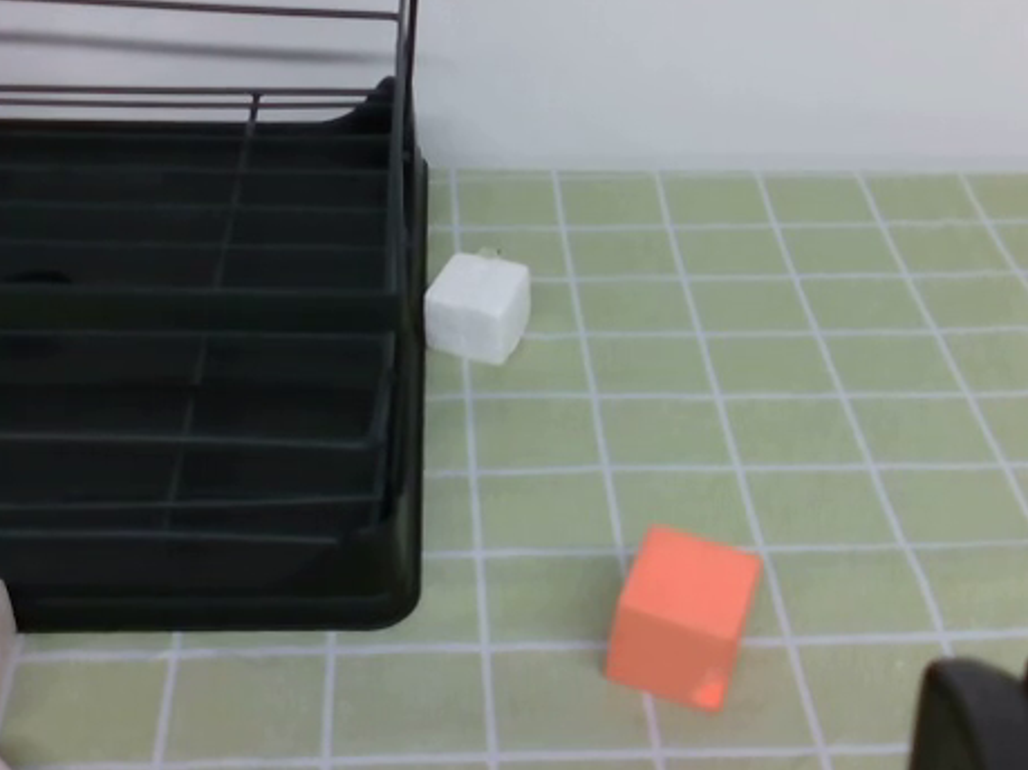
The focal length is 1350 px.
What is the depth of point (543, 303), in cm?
56.7
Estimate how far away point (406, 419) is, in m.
0.450
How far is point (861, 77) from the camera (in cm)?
64.6
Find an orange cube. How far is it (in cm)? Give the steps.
Position in the image: (688, 592)
Endpoints: (657, 695), (704, 539)
Apparent size = √((704 − 657)² + (695 − 539)²) = 163 px
Actual size ≈ 5.0 cm
Distance = focal length × actual size ÷ apparent size = 1350 × 5.0 ÷ 163 = 41.4 cm
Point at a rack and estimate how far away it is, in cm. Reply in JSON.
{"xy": [97, 200], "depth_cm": 56.2}
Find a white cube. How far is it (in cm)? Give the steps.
Position in the image: (480, 296)
Endpoints: (464, 357), (489, 257)
Apparent size = √((489 − 464)² + (357 − 257)²) = 103 px
Actual size ≈ 4.0 cm
Distance = focal length × actual size ÷ apparent size = 1350 × 4.0 ÷ 103 = 52.4 cm
